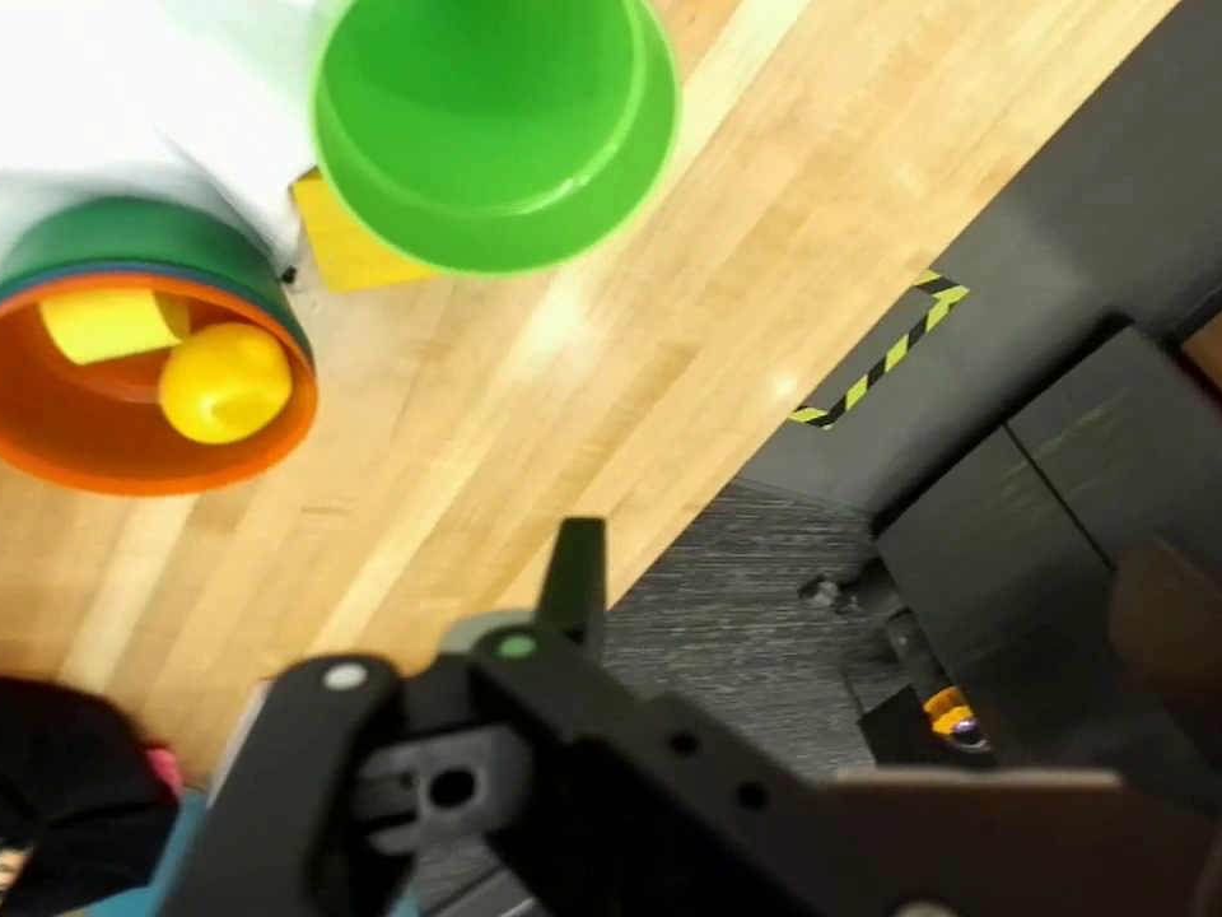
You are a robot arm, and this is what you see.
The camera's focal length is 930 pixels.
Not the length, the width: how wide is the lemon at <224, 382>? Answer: 5.2 centimeters.
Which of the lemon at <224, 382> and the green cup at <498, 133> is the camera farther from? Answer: The lemon.
